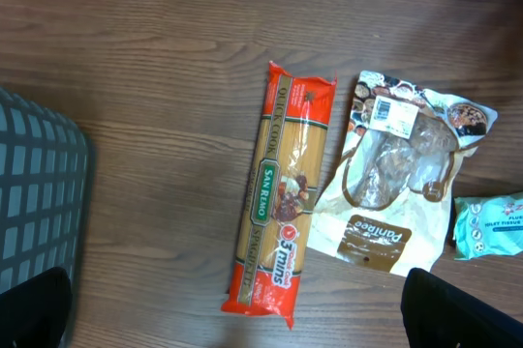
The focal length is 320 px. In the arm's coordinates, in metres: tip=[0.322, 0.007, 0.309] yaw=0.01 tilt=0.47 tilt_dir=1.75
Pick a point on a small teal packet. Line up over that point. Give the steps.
Small teal packet: pixel (498, 220)
Where the gripper would land: (251, 203)
Error right in the picture ~ 0.282 m
Error up in the picture ~ -0.016 m
Picture right, in the arm's axes = (cos(yaw), sin(yaw)) = (cos(0.01), sin(0.01)) = (1.000, 0.010)
Picture up, in the arm's axes = (-sin(yaw), cos(yaw)) = (-0.010, 1.000)
Move = error right * picture right + error up * picture up = 0.282 * (1.000, 0.010) + (-0.016) * (-0.010, 1.000) = (0.282, -0.013) m
Target = tip + move = (0.322, 0.007) + (0.282, -0.013) = (0.604, -0.006) m
Length of the move = sqrt(0.282**2 + (-0.013)**2) = 0.282 m
Lined up before moving (within 0.02 m)? 0.282 >= 0.02, so no
